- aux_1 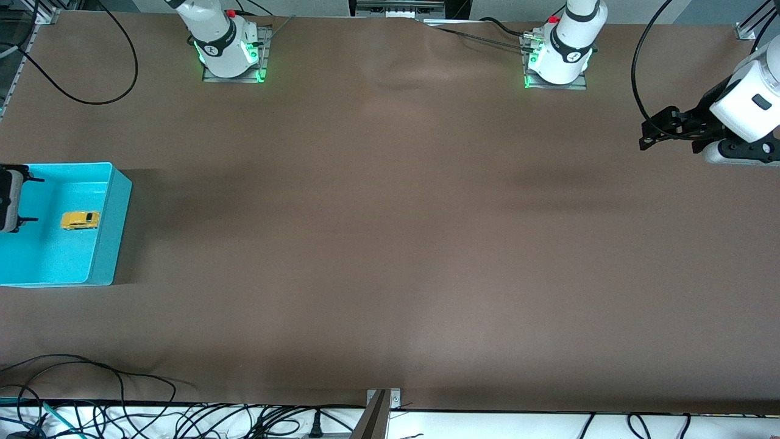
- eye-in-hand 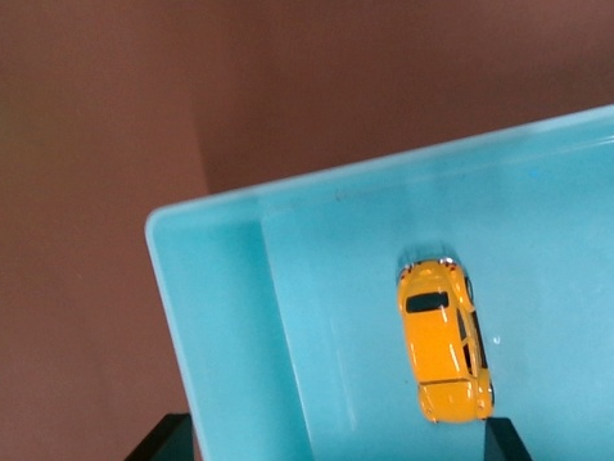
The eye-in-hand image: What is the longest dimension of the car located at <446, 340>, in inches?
4.1 inches
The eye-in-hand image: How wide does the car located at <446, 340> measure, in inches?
1.8 inches
